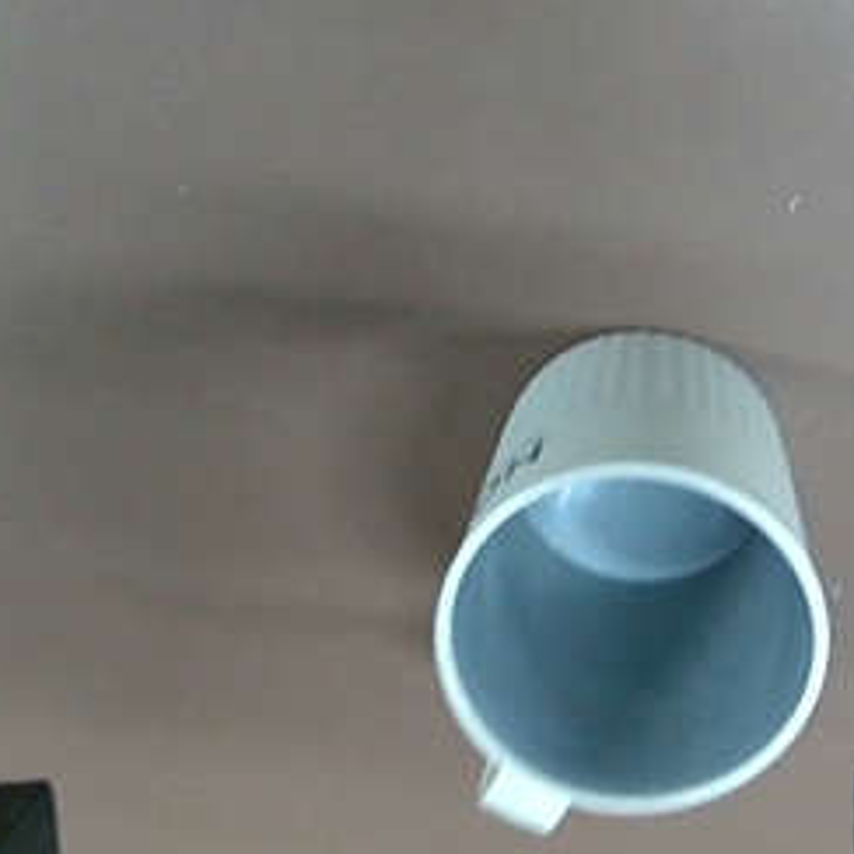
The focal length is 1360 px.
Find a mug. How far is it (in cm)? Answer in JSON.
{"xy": [631, 617], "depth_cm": 36.7}
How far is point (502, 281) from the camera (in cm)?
36.3
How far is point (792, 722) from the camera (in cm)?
29.5
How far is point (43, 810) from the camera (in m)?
0.15
